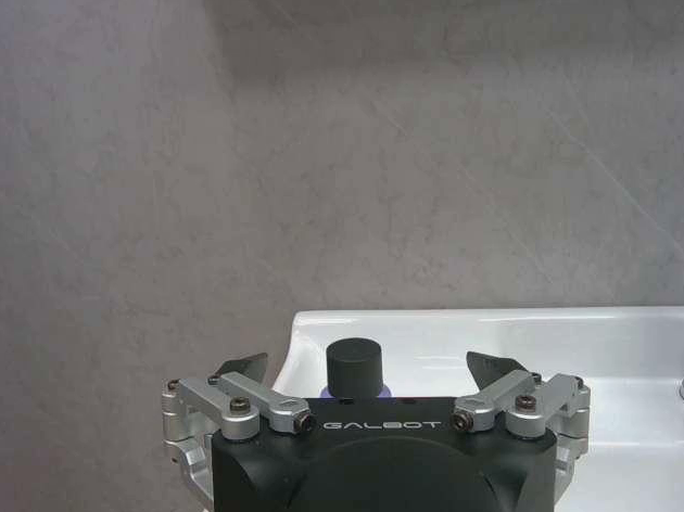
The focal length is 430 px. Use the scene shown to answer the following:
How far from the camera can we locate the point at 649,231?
41.2 cm

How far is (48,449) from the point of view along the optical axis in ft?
1.893

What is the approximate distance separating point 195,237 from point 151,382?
202 millimetres

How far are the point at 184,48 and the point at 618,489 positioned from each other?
0.553 metres

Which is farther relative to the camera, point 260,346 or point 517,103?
point 260,346

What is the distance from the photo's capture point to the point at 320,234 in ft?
1.488

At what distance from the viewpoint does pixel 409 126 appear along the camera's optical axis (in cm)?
41.6

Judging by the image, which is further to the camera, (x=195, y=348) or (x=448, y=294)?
(x=195, y=348)

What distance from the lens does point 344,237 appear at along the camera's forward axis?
45.1 cm

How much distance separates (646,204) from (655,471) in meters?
0.237

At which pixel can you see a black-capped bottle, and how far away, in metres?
[355,369], 0.245 metres

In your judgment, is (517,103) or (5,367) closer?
(517,103)

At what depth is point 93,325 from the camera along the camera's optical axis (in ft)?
1.706

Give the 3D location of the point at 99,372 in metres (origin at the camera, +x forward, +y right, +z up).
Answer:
(0.536, -0.306, -0.147)

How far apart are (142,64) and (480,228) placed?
0.381 m

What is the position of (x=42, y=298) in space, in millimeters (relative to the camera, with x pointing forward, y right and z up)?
(519, -365, -52)

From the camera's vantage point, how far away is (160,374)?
525 millimetres

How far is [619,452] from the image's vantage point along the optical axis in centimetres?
33.8
